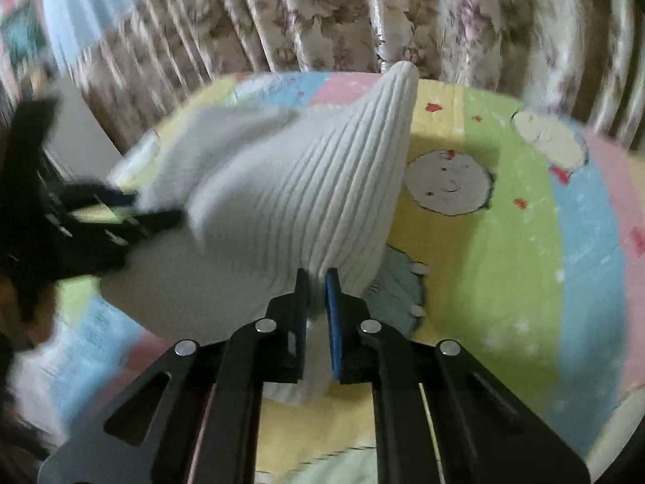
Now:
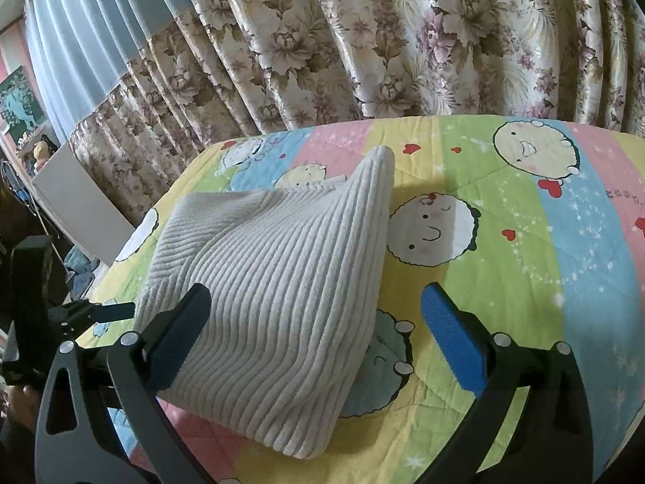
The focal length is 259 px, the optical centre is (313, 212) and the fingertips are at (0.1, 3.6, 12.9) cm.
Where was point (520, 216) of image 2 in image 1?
[531, 191]
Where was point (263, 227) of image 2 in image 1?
[275, 142]
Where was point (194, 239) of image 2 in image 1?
[201, 154]
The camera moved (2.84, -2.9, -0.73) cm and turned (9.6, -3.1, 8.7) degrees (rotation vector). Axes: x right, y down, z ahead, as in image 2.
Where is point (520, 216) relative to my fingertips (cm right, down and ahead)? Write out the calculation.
Same point in image 1: (531, 191)
Lens distortion: too large to triangulate
Depth by eye ~ 19.4 cm
Right of the camera ~ 20.4 cm
Down from the camera ~ 0.4 cm
From the fingertips = (right, down, depth) - fingertips = (20.4, 0.4, 19.4) - (0.1, 3.6, 12.9) = (20.3, -3.2, 6.5) cm
Between the fingers? no
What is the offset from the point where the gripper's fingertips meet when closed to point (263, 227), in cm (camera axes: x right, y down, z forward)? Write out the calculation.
Same point in image 1: (275, 142)
Lens distortion: small
With the camera's turn undone = (275, 142) rotated by (-9.6, 3.1, -8.7) degrees = (284, 192)
Parallax in y = 192 - 227 = -35 px
Pixels from centre = 192 - 212 = -20 px
Depth = (focal length * move down - pixels from centre * move ahead) / parallax = (259 * (-2.9) - (-20) * (-0.73)) / (-35) = (-751.1 - 14.6) / (-35) = -765.7 / (-35) = 21.9 cm
Right of the camera = (x - centre x) * depth / focal length = (263 - 313) * 21.9 / 259 = -4.2 cm
Down from the camera = (y - centre y) * depth / focal length = (227 - 212) * 21.9 / 259 = 1.3 cm
From the fingertips = (right, down, depth) - fingertips = (-4.2, 1.3, 21.9) - (0.1, 3.6, 12.9) = (-4.3, -2.3, 9.0) cm
Between the fingers? no
